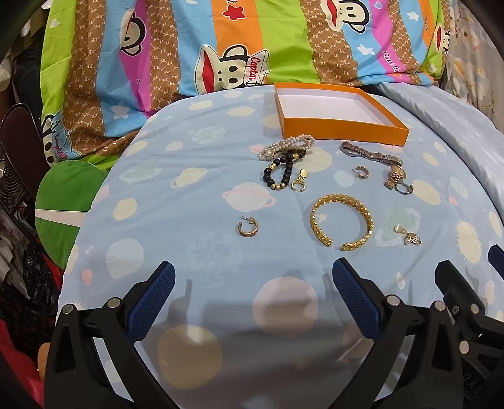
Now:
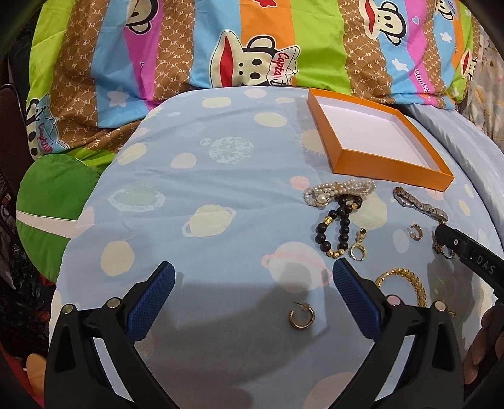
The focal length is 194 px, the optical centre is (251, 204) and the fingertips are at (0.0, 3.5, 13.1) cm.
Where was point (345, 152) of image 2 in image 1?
[288, 120]
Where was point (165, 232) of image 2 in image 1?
[159, 189]
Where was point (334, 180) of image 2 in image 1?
[280, 141]
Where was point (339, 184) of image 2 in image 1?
[282, 142]
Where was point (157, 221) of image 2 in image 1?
[154, 183]
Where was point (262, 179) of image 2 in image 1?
[229, 149]
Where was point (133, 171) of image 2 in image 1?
[138, 158]
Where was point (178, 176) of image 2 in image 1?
[170, 156]
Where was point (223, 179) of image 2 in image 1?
[201, 153]
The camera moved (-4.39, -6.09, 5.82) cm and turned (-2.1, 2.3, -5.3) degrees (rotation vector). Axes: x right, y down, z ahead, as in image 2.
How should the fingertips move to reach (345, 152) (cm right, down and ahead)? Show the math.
Same point in image 1: (288, 120)
Lens distortion: too large to triangulate
Estimated depth ≈ 16.9 cm
Right of the camera ≈ 9.2 cm
Down from the camera ≈ -5.1 cm
From the fingertips = (right, down, depth) - fingertips = (9.2, -5.1, 16.9) - (0.0, 3.5, 13.1) = (9.2, -8.6, 3.8) cm
Between the fingers? no
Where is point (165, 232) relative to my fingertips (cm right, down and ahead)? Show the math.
Same point in image 1: (159, 189)
Lens distortion: too large to triangulate
Estimated depth ≈ 14.9 cm
Right of the camera ≈ -7.2 cm
Down from the camera ≈ 2.4 cm
From the fingertips = (right, down, depth) - fingertips = (-7.2, 2.4, 14.9) - (0.0, 3.5, 13.1) = (-7.2, -1.1, 1.8) cm
Between the fingers? no
